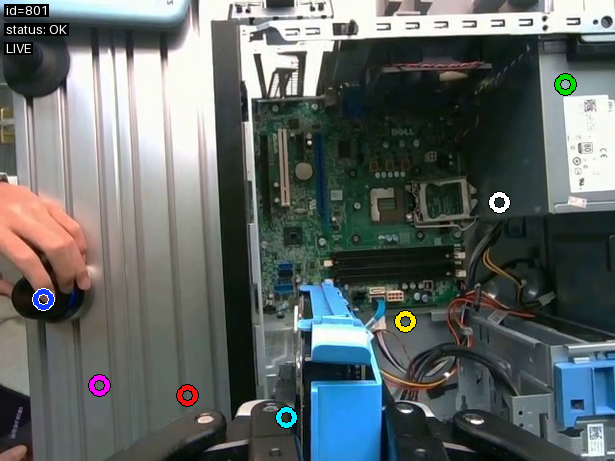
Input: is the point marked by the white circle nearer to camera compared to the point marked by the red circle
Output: yes
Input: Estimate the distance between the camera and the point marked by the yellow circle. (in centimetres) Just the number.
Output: 44.7
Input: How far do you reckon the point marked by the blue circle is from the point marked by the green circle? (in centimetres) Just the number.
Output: 51.5
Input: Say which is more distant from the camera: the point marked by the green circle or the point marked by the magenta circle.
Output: point marked by the magenta circle
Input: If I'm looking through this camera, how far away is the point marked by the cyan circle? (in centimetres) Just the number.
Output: 10.5
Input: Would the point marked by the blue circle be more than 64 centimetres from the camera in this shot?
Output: no
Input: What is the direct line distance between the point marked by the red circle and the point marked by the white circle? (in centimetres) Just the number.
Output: 40.5
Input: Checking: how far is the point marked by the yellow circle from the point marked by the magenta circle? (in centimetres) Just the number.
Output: 36.7
